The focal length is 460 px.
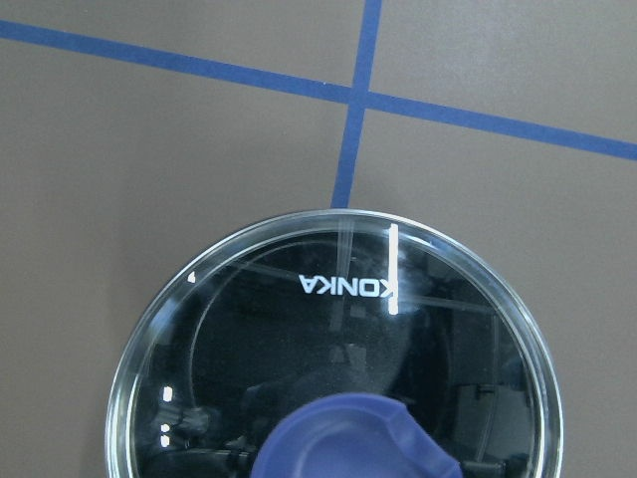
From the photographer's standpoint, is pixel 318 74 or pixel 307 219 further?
pixel 318 74

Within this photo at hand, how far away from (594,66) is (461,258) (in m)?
0.162

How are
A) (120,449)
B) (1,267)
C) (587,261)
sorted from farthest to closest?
(587,261)
(1,267)
(120,449)

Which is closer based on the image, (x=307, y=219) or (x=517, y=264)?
(x=307, y=219)

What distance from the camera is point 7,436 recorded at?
0.850ft

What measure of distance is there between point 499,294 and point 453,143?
0.325 ft

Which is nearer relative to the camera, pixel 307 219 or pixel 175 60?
pixel 307 219

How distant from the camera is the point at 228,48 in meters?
0.267

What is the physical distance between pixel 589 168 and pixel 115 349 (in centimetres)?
30.0

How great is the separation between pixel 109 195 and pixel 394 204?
0.538ft

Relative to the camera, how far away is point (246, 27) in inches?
10.54

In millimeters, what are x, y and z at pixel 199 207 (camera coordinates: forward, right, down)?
(266, -68, -19)

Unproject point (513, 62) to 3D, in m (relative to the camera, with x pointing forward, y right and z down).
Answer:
(0.277, 0.117, -0.107)

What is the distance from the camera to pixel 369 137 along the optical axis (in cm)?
27.2

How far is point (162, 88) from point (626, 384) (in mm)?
329

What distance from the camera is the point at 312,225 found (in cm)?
21.9

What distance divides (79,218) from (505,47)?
0.269 m

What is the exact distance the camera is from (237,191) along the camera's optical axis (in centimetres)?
26.7

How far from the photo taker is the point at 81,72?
262 millimetres

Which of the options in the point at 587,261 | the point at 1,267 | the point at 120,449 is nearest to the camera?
the point at 120,449

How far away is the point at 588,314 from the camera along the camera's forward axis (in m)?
0.280

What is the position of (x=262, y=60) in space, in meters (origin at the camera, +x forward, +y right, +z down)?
(0.268, -0.033, -0.105)

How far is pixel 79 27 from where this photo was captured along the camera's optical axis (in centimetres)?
26.2
